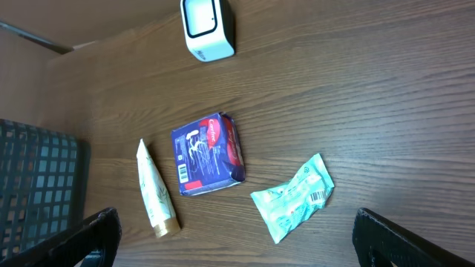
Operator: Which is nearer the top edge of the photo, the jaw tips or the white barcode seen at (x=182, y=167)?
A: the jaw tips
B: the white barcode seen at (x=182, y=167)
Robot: B: the white barcode seen at (x=182, y=167)
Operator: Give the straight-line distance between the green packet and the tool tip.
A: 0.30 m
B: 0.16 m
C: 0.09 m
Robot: A: 0.30 m
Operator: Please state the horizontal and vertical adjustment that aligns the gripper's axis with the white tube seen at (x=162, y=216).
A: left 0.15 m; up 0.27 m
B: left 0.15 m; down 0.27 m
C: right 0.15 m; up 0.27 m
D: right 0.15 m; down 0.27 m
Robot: B: left 0.15 m; down 0.27 m
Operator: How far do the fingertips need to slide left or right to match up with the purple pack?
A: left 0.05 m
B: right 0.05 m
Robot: A: left 0.05 m
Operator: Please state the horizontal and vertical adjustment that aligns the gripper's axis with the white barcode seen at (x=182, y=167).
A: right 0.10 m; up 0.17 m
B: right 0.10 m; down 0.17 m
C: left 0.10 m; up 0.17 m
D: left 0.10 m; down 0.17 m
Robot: D: left 0.10 m; down 0.17 m
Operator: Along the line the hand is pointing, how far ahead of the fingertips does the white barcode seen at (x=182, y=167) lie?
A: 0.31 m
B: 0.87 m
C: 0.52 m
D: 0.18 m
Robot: A: 0.31 m
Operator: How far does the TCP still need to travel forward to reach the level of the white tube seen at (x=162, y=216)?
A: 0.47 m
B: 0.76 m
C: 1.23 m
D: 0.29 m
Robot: D: 0.29 m
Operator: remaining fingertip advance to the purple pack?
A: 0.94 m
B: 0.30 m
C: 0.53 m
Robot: B: 0.30 m
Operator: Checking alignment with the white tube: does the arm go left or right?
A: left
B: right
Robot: A: left
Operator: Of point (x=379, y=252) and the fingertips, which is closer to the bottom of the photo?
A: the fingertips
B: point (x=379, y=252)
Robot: B: point (x=379, y=252)
